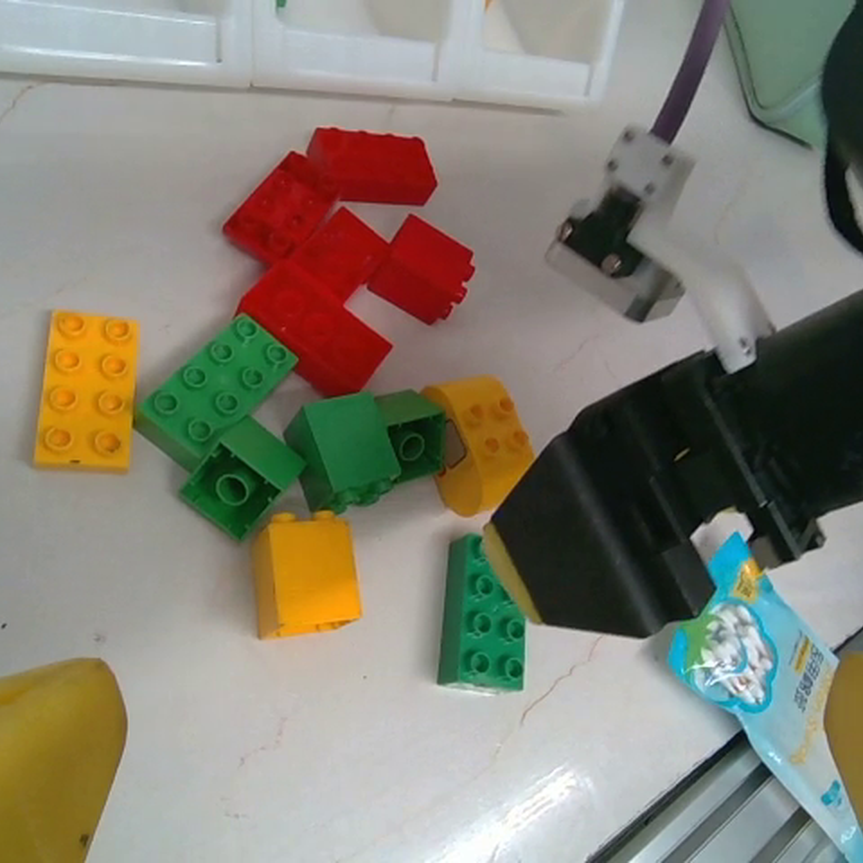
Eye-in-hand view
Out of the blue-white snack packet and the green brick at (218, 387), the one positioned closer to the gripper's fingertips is the green brick.
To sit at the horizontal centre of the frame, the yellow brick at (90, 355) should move right.
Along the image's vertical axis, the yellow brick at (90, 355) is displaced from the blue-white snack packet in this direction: up.
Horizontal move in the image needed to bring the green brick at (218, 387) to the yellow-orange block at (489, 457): right.
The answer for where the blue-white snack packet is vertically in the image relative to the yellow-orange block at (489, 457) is down.
